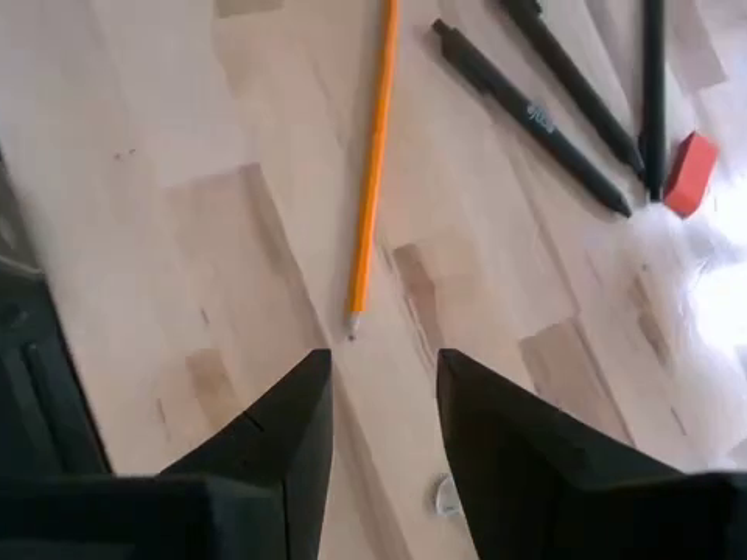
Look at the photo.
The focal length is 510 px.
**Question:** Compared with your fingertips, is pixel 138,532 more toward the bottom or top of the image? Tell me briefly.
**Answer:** Pixel 138,532 is nearer the bottom of the image than the fingertips.

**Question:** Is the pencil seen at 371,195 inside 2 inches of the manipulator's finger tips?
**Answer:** No

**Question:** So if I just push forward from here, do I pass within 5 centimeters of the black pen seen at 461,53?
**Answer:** No

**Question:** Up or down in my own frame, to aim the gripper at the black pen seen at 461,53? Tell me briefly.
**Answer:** It's up in the gripper's frame.

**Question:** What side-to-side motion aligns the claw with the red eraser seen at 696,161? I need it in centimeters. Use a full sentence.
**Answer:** Lining my fingers up with the red eraser seen at 696,161 takes a sideways move of 19.1 centimeters to the right.

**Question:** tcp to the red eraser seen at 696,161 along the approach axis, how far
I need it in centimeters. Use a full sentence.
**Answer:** Projected onto the approach axis, the distance from the fingertips to the red eraser seen at 696,161 comes to 19.8 centimeters.

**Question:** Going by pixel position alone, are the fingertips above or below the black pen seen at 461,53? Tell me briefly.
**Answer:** In the photo, the fingertips are below the black pen seen at 461,53.

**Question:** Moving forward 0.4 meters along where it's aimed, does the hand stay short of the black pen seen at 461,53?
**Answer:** No

